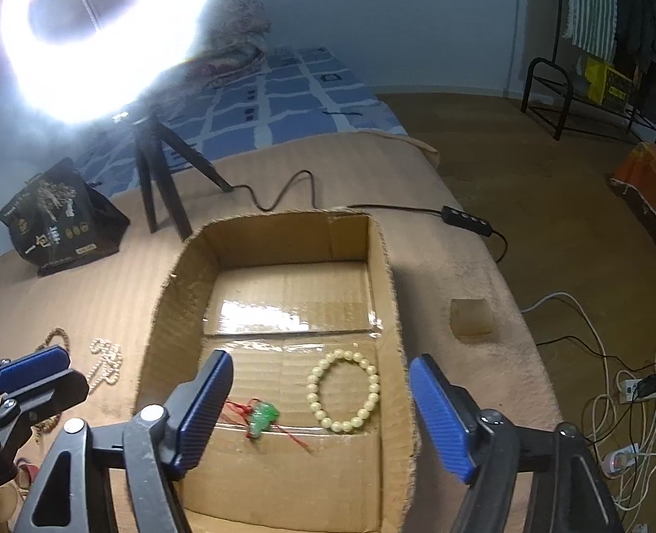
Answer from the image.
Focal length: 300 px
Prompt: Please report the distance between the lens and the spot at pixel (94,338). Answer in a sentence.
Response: In camera coordinates, the spot at pixel (94,338) has a depth of 26.5 cm.

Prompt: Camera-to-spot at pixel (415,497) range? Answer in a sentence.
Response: The spot at pixel (415,497) sits 16.1 cm from the camera.

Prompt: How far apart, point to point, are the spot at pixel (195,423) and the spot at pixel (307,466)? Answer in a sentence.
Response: The straight-line distance between the spot at pixel (195,423) and the spot at pixel (307,466) is 14.8 cm.

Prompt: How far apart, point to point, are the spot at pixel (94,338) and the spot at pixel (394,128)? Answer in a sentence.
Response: The spot at pixel (94,338) and the spot at pixel (394,128) are 57.3 cm apart.

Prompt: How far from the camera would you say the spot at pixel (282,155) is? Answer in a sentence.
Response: From the lens, the spot at pixel (282,155) is about 43.7 cm away.

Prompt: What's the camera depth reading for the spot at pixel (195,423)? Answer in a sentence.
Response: From the viewpoint of this photo, the spot at pixel (195,423) is 6.8 cm away.

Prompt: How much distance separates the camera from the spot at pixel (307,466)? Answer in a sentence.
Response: The z-distance from the camera to the spot at pixel (307,466) is 17.7 cm.

